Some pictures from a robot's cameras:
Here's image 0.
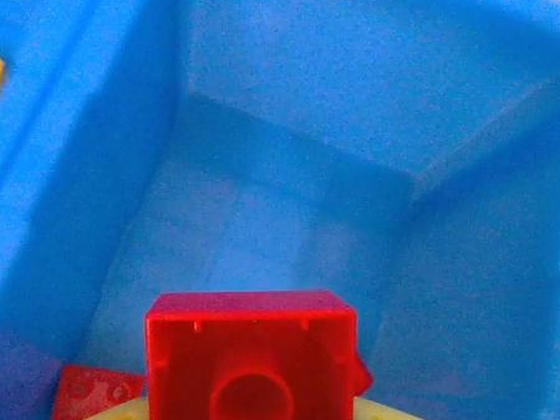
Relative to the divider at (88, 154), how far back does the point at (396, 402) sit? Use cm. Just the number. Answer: 5.1
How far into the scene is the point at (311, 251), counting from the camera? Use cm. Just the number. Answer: 23.5
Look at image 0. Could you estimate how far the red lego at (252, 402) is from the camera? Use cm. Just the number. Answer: 6.7
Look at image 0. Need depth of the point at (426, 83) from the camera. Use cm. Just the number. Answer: 18.9
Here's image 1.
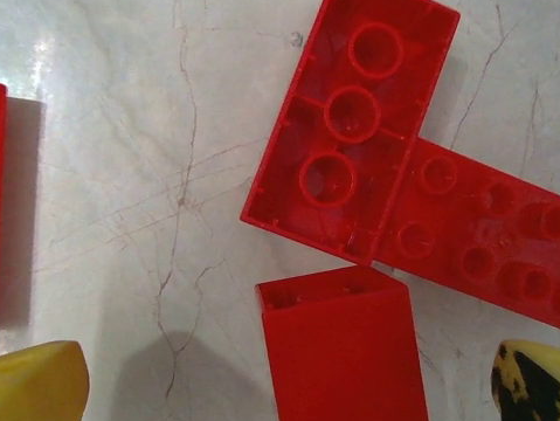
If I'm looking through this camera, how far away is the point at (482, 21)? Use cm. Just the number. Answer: 12.9
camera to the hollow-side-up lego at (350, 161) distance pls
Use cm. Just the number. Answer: 10.3
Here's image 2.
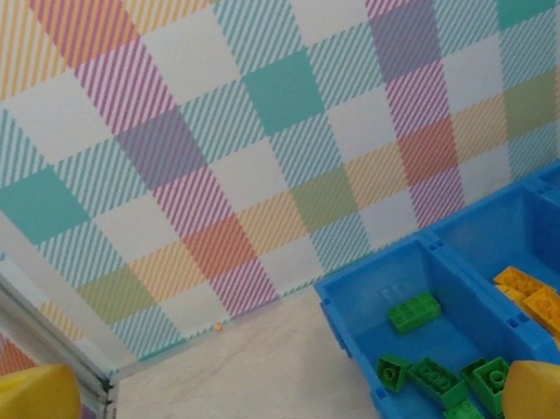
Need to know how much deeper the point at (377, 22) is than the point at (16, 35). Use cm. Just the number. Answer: 8.2
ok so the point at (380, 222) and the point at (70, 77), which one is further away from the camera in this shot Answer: point at (380, 222)
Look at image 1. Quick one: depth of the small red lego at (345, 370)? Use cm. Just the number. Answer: 9.7
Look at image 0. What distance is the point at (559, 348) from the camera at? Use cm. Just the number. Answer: 12.4
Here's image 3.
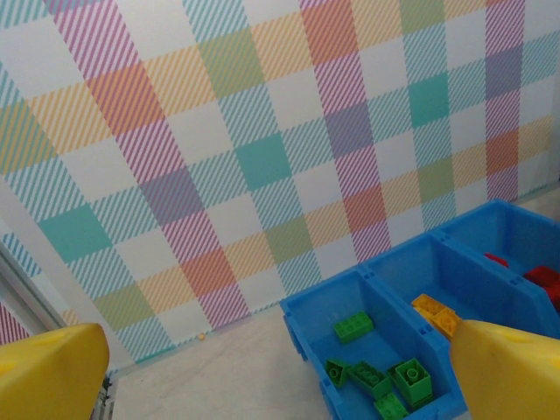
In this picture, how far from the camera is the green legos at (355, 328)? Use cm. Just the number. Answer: 58.7
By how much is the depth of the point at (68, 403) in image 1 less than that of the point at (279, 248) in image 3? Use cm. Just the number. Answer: 61.5
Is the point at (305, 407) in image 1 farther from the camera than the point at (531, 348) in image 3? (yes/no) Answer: yes
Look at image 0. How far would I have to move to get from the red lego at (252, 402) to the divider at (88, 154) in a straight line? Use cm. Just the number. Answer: 9.4
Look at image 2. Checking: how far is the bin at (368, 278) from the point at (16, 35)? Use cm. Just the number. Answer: 47.9
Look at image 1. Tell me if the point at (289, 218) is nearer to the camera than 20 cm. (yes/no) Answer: yes
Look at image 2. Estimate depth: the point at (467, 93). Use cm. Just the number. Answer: 61.7
